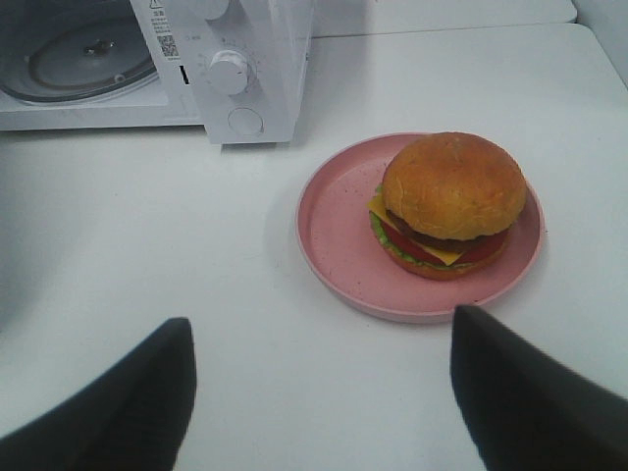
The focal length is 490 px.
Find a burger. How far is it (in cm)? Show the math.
Pixel: (445, 206)
Edge pixels: (412, 272), (481, 137)
Size in the image = sqrt((481 - 412)**2 + (272 - 137)**2) = 152 px
Physical size ~ 11.8 cm
Distance from the camera = focal length * physical size / size in the image = 490 * 11.8 / 152 = 38.0 cm
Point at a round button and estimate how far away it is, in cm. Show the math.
Pixel: (245, 122)
Edge pixels: (229, 123), (262, 120)
Size in the image = sqrt((262 - 229)**2 + (123 - 120)**2) = 33 px
Physical size ~ 3.5 cm
Distance from the camera = focal length * physical size / size in the image = 490 * 3.5 / 33 = 52.0 cm
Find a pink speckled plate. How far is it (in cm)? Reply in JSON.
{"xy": [340, 249], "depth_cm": 44.0}
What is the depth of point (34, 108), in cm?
54.0
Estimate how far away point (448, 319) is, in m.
0.378
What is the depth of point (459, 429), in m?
0.339
